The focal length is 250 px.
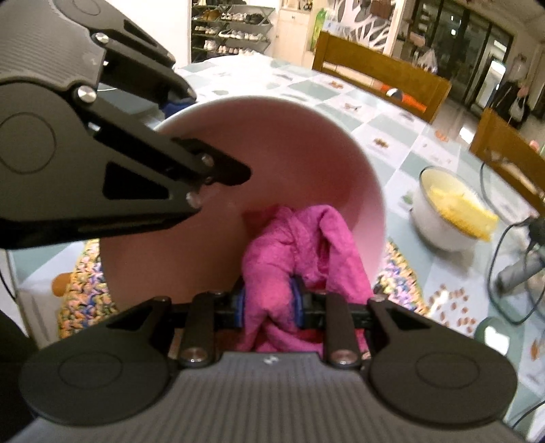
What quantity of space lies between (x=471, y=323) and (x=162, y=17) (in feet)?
6.465

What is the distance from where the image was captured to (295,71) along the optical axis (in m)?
0.617

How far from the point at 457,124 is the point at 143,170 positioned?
167.67 inches

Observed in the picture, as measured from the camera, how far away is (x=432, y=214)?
9.07 inches

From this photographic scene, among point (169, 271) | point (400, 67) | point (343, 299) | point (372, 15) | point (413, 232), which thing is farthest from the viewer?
point (372, 15)

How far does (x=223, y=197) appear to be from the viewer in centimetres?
16.9

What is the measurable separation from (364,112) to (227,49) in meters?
2.793

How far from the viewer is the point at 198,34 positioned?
8.321 ft

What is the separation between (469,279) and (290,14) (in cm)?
278.0

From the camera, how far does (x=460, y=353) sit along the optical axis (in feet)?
0.151

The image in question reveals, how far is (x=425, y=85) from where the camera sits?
0.523 m

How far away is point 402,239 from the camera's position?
0.270 metres

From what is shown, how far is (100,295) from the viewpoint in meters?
0.184

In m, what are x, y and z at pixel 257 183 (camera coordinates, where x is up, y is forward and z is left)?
(0.026, 0.172, 0.008)

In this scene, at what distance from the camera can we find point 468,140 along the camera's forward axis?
2.512 meters

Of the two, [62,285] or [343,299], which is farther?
[62,285]

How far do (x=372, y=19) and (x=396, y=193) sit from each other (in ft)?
8.413

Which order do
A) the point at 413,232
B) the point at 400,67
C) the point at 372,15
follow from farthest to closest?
the point at 372,15
the point at 400,67
the point at 413,232

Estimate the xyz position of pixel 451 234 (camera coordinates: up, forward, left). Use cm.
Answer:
(-1.4, 21.7, -19.4)

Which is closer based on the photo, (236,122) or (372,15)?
(236,122)

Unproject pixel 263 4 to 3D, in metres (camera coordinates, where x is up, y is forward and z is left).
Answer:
(2.349, 2.009, 0.055)

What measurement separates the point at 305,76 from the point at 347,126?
0.883ft

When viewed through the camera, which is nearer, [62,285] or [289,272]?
[289,272]
